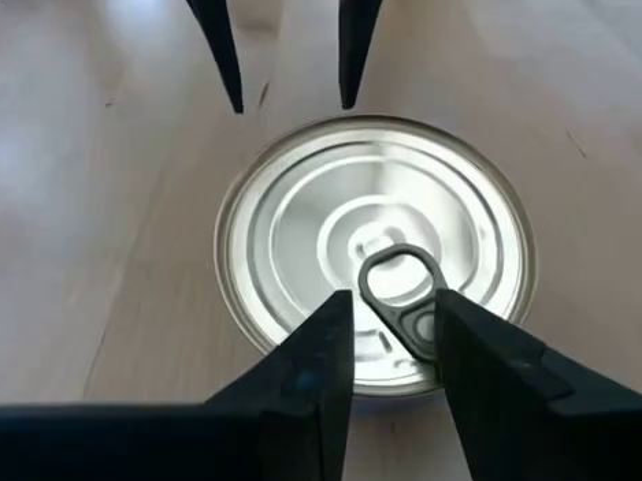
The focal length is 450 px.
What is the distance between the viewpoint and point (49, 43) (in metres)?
0.282

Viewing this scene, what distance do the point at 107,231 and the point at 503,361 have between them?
0.523ft

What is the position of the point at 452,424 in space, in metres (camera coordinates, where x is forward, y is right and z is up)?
(0.127, 0.038, -0.054)

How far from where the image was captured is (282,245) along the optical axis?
5.10 inches

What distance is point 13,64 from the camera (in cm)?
26.5

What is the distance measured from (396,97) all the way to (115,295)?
0.544ft

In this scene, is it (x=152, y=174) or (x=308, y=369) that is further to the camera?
(x=152, y=174)

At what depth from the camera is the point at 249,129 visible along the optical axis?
0.220 meters

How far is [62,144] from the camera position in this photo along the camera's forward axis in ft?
0.708

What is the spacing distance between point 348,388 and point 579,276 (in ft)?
0.367

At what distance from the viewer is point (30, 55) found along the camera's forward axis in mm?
272

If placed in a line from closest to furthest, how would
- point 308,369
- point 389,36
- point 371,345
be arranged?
point 308,369 < point 371,345 < point 389,36

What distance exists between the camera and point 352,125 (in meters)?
0.140

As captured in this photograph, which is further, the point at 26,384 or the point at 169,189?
the point at 169,189

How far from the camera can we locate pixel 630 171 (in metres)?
0.195

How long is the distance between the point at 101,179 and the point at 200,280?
76 millimetres

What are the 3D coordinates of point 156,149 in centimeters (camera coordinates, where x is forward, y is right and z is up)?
(21.1, -7.6, 4.2)
